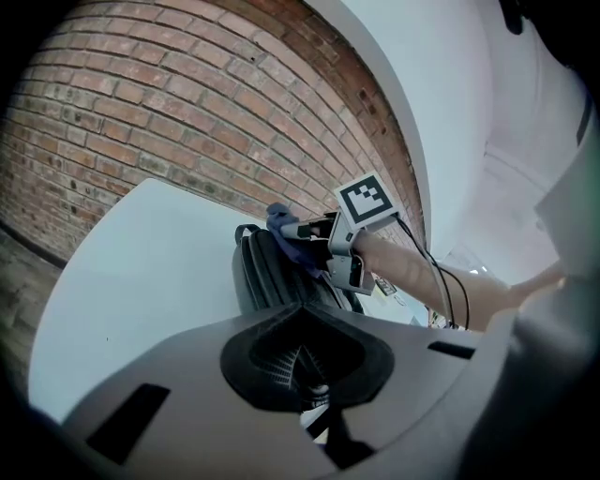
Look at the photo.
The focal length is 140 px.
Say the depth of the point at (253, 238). Approx. 214 mm
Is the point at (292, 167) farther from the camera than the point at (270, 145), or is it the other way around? The point at (292, 167)
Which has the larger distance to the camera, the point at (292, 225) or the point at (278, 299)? The point at (292, 225)
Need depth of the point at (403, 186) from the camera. Approx. 771 mm
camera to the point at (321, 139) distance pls Approx. 440 mm
